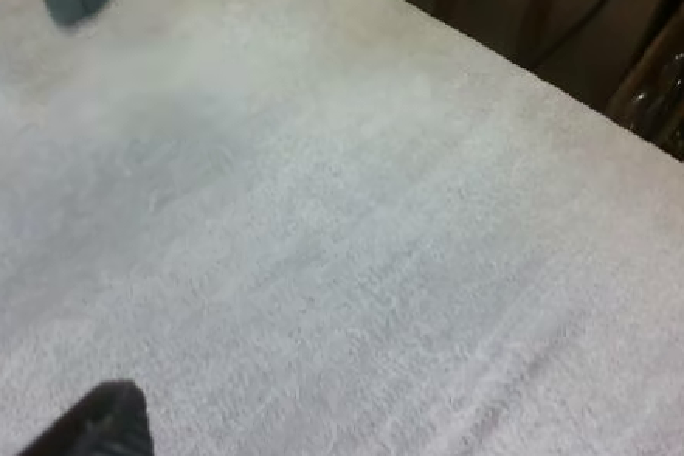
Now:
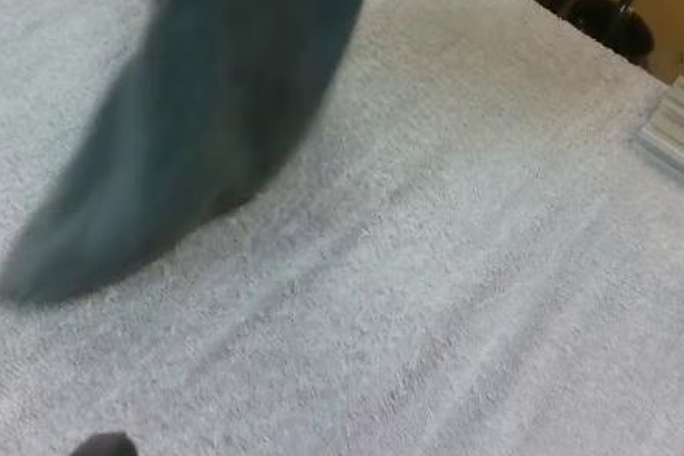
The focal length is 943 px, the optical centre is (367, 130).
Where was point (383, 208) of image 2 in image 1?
[522, 382]
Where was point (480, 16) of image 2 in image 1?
[600, 164]
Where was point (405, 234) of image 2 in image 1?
[547, 412]
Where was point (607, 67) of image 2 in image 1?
out of view
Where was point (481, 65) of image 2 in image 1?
[606, 218]
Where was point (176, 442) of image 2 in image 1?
out of view
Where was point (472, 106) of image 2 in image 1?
[601, 263]
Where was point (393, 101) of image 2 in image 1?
[519, 261]
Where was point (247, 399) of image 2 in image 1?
out of view
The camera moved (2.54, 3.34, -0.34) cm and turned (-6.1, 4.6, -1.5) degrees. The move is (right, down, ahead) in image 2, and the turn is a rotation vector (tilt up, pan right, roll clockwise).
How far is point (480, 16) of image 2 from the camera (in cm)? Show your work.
Match in image 1: (600, 164)
Lens distortion: small
With the camera's turn undone = (600, 164) rotated by (6.1, -4.6, 1.5) degrees = (522, 69)
Disparity in y = 69 - 16 = 53 px
Pixels from centre = 69 - 130 = -61 px
Depth = (focal length × move down - pixels from centre × move ahead) / disparity = (943 × 3.34 - (-61) × (-0.34)) / 53 = (3149.62 - 20.74) / 53 = 3128.88 / 53 = 59.0 cm
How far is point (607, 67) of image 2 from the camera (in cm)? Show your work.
Match in image 1: out of view, so can't triangulate
Depth ≈ 60.1 cm
